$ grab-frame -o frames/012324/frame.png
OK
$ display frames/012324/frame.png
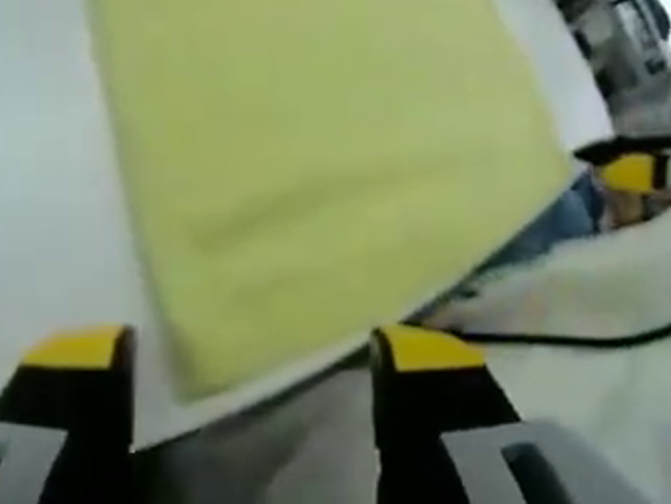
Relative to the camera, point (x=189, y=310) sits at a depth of 0.136 metres.
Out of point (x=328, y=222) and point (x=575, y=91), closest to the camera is point (x=328, y=222).
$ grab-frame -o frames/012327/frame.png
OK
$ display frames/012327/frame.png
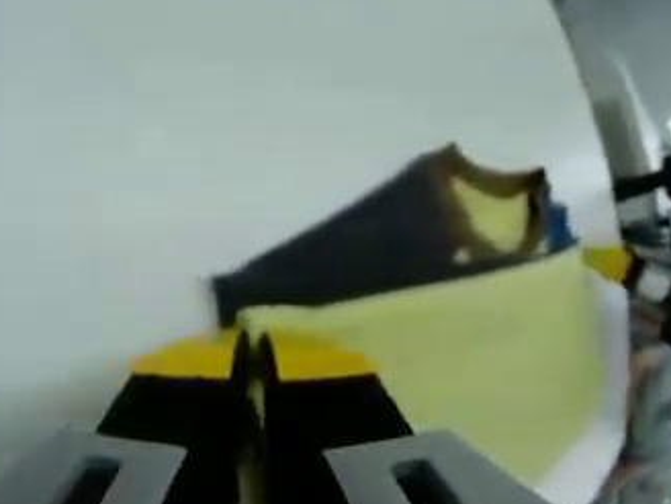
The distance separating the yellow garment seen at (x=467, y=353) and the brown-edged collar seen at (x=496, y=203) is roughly 0.108 metres.
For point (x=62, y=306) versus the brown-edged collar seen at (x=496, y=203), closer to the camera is point (x=62, y=306).
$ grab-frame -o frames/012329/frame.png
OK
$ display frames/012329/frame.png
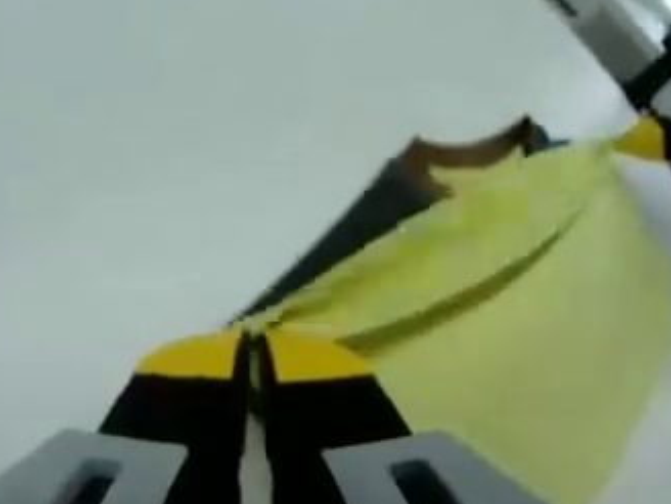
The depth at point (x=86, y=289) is 0.132 metres.
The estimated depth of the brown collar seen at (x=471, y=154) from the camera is 0.256 metres.
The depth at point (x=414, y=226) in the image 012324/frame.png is 0.210 metres.
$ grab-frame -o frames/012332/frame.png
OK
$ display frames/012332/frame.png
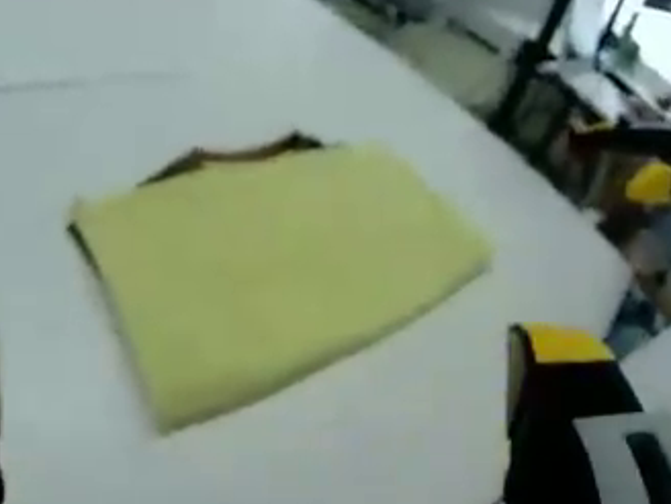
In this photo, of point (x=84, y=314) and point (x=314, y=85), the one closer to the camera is point (x=84, y=314).
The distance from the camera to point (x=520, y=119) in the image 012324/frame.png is 0.319 metres.
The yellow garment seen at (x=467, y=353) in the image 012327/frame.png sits 0.192 metres from the camera.
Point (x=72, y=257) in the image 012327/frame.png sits 0.101 metres from the camera.
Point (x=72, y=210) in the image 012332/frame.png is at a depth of 0.302 metres.
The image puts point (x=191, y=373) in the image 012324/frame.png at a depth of 0.133 metres.
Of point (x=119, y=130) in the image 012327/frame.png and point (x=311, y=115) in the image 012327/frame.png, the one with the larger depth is point (x=311, y=115) in the image 012327/frame.png.
